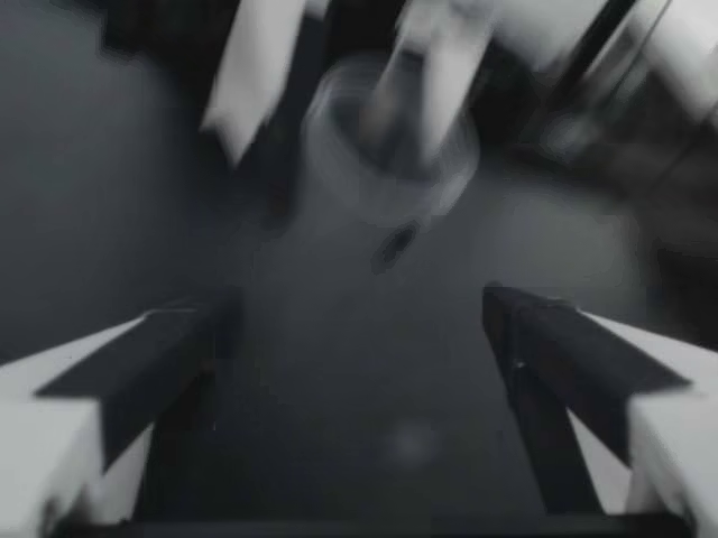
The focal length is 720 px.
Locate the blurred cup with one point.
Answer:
[387,139]

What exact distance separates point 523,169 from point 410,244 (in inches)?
7.62

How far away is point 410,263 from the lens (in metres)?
0.459

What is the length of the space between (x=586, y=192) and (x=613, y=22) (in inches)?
7.67

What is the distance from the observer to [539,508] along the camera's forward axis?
1.168 ft

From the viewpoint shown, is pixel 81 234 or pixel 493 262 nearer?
pixel 81 234

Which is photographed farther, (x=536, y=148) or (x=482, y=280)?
(x=536, y=148)

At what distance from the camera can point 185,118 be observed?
472 mm

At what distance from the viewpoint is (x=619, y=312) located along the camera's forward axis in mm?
516

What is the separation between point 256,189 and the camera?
0.449 meters

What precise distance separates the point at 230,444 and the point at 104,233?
0.136m

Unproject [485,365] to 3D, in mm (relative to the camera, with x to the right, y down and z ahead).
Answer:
(60, 59, 415)

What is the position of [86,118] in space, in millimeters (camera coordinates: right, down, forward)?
(-177, -89, 430)

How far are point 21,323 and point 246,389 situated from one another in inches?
4.00

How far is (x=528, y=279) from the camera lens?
50.3cm

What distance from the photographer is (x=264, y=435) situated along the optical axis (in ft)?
1.048

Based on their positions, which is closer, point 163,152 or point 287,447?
point 287,447

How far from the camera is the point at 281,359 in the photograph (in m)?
0.356
